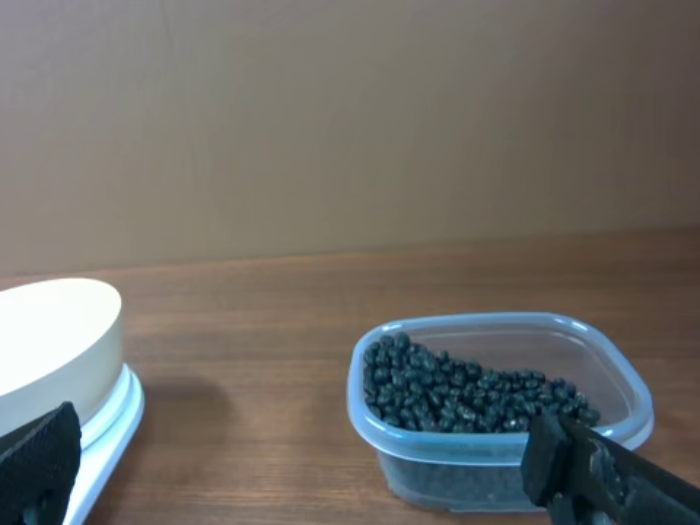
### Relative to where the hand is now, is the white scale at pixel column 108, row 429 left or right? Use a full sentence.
To grasp the white scale at pixel column 108, row 429, the jaws have to slide left.

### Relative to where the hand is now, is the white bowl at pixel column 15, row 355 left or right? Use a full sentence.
To grasp the white bowl at pixel column 15, row 355, the jaws have to slide left.

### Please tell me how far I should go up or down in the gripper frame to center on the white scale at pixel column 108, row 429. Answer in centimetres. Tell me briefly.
Move the gripper 18.2cm down.

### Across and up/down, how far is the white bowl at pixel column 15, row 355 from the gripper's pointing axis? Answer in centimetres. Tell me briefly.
Shift 25.3cm left and 16.7cm down.

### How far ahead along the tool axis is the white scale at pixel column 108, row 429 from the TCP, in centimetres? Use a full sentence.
The along-axis distance from the fingertips to the white scale at pixel column 108, row 429 works out to 18.7cm.

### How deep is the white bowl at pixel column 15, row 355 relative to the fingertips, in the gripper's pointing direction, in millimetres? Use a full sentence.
In the gripper's forward direction, the gap from the tips to the white bowl at pixel column 15, row 355 measures 257mm.

